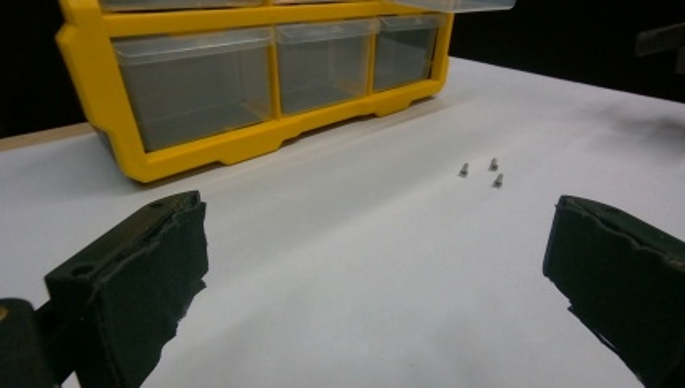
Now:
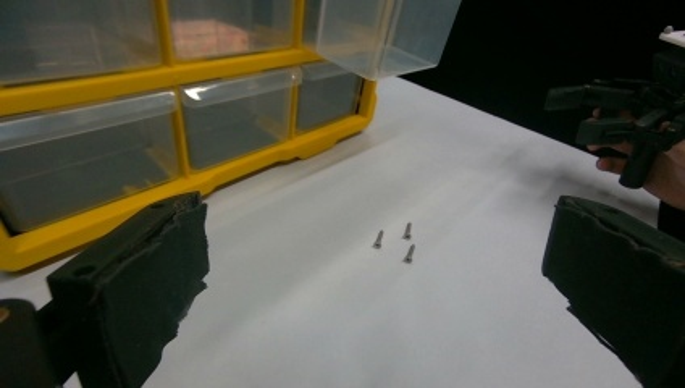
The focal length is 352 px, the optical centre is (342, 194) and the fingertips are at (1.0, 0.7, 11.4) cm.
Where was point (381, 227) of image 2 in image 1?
[465, 161]
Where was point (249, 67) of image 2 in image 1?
[334, 13]
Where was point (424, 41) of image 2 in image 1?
out of view
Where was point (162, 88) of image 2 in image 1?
[261, 25]
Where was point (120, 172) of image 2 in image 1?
[219, 116]
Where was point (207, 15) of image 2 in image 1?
out of view
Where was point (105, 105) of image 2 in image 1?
[215, 35]
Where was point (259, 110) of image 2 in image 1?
[336, 76]
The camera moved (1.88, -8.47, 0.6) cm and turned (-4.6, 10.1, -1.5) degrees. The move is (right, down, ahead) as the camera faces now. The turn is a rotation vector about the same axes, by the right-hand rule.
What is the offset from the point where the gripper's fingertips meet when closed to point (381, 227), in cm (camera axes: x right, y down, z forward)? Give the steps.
Same point in image 1: (465, 161)
Lens distortion: small
Without the rotation = (465, 161) rotated by (4.6, -10.1, 1.5) degrees = (401, 137)
Disparity in y = 137 - 227 = -90 px
Pixels from centre = 137 - 194 = -57 px
Depth = (focal length * move down - pixels from centre * move ahead) / disparity = (352 * (-8.47) - (-57) * 0.6) / (-90) = (-2981.44 - (-34.2)) / (-90) = -2947.24 / (-90) = 32.7 cm
Right of the camera = (x - centre x) * depth / focal length = (381 - 342) * 32.7 / 352 = 3.6 cm
Down from the camera = (y - centre y) * depth / focal length = (227 - 194) * 32.7 / 352 = 3.1 cm
Offset = (right, down, depth) - fingertips = (3.6, 3.1, 32.7) - (1.0, 0.7, 11.4) = (2.6, 2.4, 21.3) cm
Between the fingers? no
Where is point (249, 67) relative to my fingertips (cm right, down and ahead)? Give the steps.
Same point in image 1: (334, 13)
Lens distortion: small
Without the rotation = (334, 13) rotated by (4.6, -10.1, 1.5) degrees = (275, -29)
Disparity in y = -29 - 67 = -96 px
Pixels from centre = -29 - 194 = -223 px
Depth = (focal length * move down - pixels from centre * move ahead) / disparity = (352 * (-8.47) - (-223) * 0.6) / (-96) = (-2981.44 - (-133.8)) / (-96) = -2847.64 / (-96) = 29.7 cm
Right of the camera = (x - centre x) * depth / focal length = (249 - 342) * 29.7 / 352 = -7.8 cm
Down from the camera = (y - centre y) * depth / focal length = (67 - 194) * 29.7 / 352 = -10.7 cm
Offset = (right, down, depth) - fingertips = (-7.8, -10.7, 29.7) - (1.0, 0.7, 11.4) = (-8.8, -11.4, 18.3) cm
Between the fingers? no
